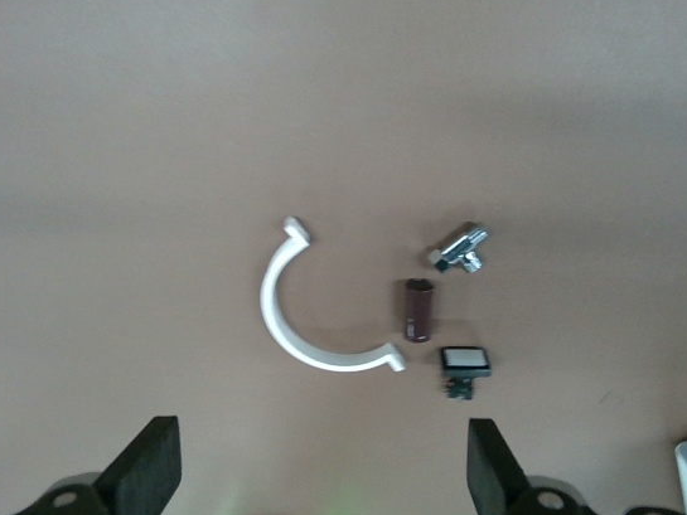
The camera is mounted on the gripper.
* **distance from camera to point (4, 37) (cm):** 43.5
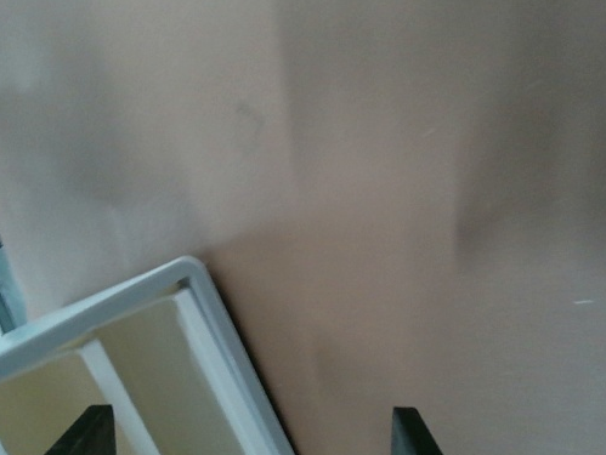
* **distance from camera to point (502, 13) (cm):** 16.3
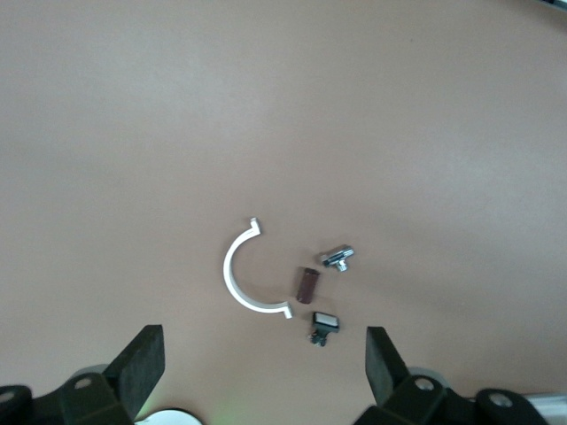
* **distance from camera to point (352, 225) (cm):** 63.1
